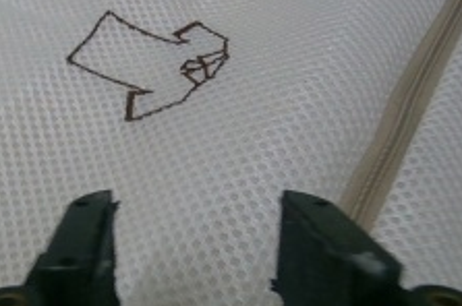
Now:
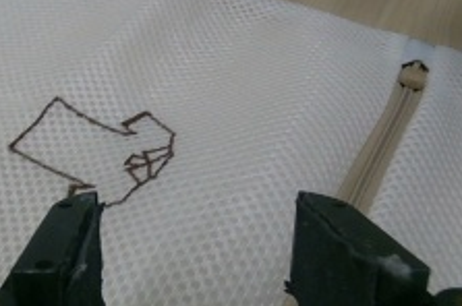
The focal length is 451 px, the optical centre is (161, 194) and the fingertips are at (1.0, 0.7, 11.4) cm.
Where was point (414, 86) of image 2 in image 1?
out of view
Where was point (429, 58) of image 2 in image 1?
out of view
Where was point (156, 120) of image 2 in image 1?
[207, 29]
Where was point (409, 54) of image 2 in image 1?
out of view
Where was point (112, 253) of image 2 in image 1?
[173, 154]
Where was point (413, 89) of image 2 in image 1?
out of view
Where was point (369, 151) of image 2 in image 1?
[430, 43]
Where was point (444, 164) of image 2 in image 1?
out of view
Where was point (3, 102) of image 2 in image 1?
[56, 19]
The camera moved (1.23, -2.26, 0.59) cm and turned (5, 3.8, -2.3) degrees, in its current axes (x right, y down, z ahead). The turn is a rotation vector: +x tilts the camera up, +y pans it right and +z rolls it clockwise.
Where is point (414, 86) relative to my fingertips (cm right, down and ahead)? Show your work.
Same point in image 1: out of view, so can't triangulate
Depth by eye ~ 21.9 cm
Right of the camera = (x - centre x) * depth / focal length = (414 - 161) * 21.9 / 451 = 12.3 cm
Down from the camera = (y - centre y) * depth / focal length = (86 - 194) * 21.9 / 451 = -5.2 cm
Offset = (right, down, depth) - fingertips = (12.3, -5.2, 21.9) - (1.0, 0.7, 11.4) = (11.3, -5.9, 10.5) cm
Is that point where the fingertips would close? no
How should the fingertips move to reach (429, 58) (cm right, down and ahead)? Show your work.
Same point in image 1: out of view, so can't triangulate
Depth by eye ~ 22.9 cm
Right of the camera = (x - centre x) * depth / focal length = (429 - 161) * 22.9 / 451 = 13.6 cm
Down from the camera = (y - centre y) * depth / focal length = (58 - 194) * 22.9 / 451 = -6.9 cm
Offset = (right, down, depth) - fingertips = (13.6, -6.9, 22.9) - (1.0, 0.7, 11.4) = (12.6, -7.6, 11.5) cm
Is that point where the fingertips would close? no
